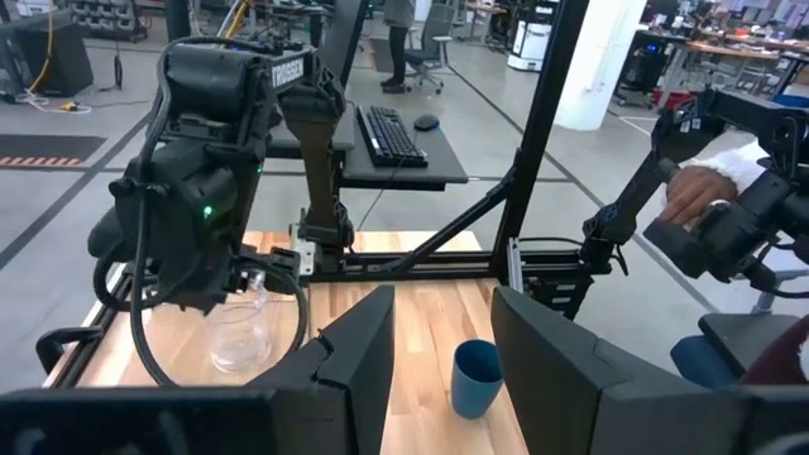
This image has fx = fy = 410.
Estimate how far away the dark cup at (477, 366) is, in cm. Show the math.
True span ≈ 11.0 cm
Edge pixels: (477, 340), (477, 417)
Span in pixels = 417 - 340 = 77 px
Distance from the camera = focal length · true span / span in pixels = 410 · 11.0 / 77 = 58.6 cm
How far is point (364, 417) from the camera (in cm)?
6.9
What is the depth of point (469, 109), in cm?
452.7
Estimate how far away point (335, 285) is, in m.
0.82
